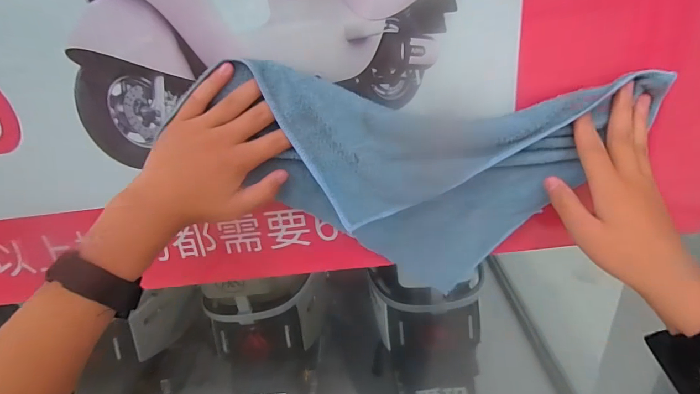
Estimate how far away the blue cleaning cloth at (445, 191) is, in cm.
37.1
